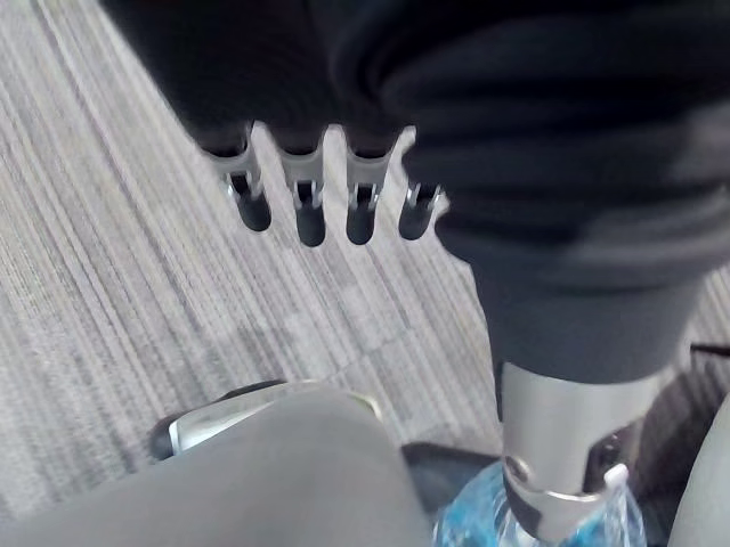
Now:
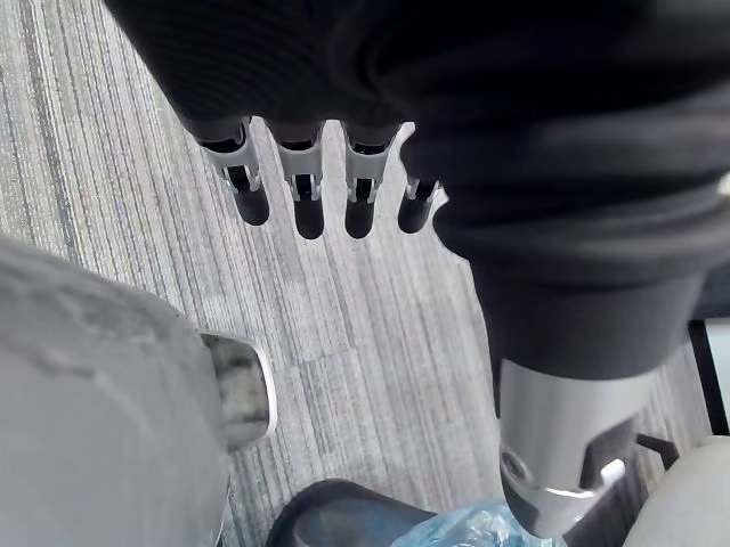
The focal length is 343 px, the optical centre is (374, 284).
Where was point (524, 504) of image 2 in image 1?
on the gripper
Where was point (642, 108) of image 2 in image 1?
on the gripper
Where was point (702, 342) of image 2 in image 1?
out of view
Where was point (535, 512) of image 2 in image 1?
on the gripper
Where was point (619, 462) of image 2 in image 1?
on the gripper
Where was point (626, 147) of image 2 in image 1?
on the gripper
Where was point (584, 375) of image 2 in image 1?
on the gripper
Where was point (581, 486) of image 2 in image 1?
on the gripper
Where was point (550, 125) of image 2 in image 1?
on the gripper
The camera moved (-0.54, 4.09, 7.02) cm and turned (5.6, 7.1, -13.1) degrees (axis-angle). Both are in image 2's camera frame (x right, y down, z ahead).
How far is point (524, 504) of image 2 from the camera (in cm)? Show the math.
Same point in image 1: it moves with the camera, so can't triangulate
Estimated depth ≈ 9.0 cm
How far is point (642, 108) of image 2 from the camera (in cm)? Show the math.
Same point in image 1: it moves with the camera, so can't triangulate
Estimated depth ≈ 4.3 cm
